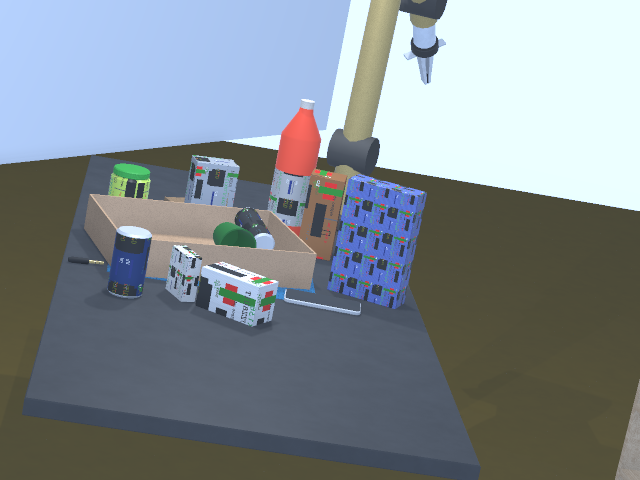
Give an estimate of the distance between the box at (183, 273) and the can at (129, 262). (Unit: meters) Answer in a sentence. The distance from the box at (183, 273) to the can at (129, 262) is 0.11 m.
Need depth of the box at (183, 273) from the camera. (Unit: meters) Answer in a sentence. The picture puts the box at (183, 273) at a depth of 3.23 m.
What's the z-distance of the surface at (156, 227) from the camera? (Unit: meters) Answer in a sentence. Looking through the camera, the surface at (156, 227) is about 3.64 m away.
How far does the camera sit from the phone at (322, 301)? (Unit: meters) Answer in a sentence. The distance between the lens and the phone at (322, 301) is 3.38 m.
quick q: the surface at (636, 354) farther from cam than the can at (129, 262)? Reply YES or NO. YES
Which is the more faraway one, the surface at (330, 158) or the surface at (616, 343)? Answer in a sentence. Of the pair the surface at (330, 158) and the surface at (616, 343), the one farther out is the surface at (616, 343).
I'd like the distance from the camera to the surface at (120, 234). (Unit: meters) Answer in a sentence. Measured from the camera, the surface at (120, 234) is 3.17 m away.
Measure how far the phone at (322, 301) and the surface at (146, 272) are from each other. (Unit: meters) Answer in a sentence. The real-world distance between the phone at (322, 301) and the surface at (146, 272) is approximately 0.35 m.
